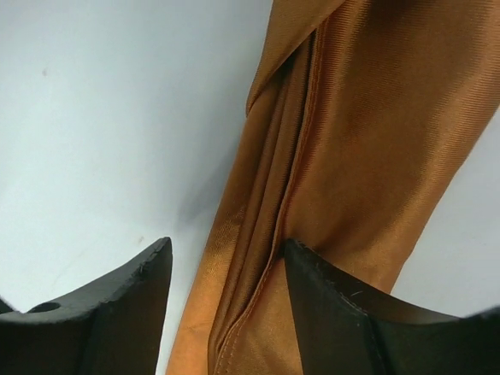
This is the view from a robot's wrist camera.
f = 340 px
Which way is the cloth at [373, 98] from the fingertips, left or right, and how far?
0.058 meters to the right

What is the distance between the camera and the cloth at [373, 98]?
0.129 meters

